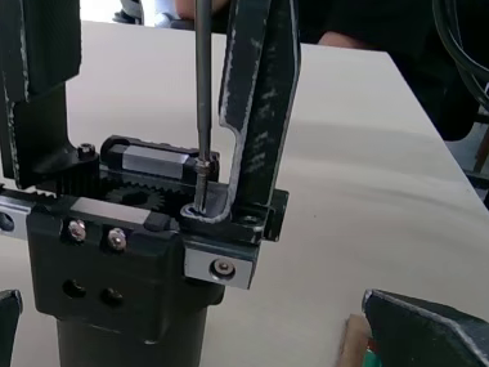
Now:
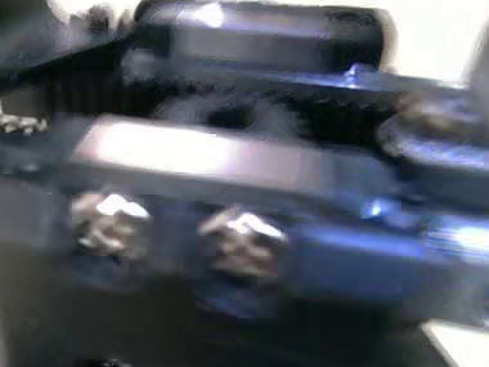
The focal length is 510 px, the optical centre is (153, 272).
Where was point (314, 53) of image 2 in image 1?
[180, 170]
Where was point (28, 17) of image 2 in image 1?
[52, 150]
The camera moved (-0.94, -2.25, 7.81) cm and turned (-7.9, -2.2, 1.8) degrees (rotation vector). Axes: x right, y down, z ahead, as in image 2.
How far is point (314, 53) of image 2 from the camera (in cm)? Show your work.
Match in image 1: (180, 170)
Lens distortion: small
Corrected for the turn = (180, 170) rotated by (7.9, 2.2, -1.8) degrees = (197, 93)
Shift in x = 197 − 314 = -117 px
Pixels from centre = 197 − 153 = 44 px
Depth = (focal length × move right − pixels from centre × move ahead) / shift = (510 × (-0.94) − 44 × 7.81) / (-117) = (-479.4 − 343.64) / (-117) = -823.04 / (-117) = 7.0 cm
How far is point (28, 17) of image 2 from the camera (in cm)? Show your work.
Match in image 1: (52, 150)
Lens distortion: small
Corrected for the turn = (52, 150) rotated by (7.9, 2.2, -1.8) degrees = (63, 77)
Shift in y = 77 − 17 = 60 px
Pixels from centre = 77 − 272 = -195 px
Depth = (focal length × move down − pixels from centre × move ahead) / shift = (510 × (-2.25) − (-195) × 7.81) / 60 = (-1147.5 − (-1522.95)) / 60 = 375.45 / 60 = 6.3 cm
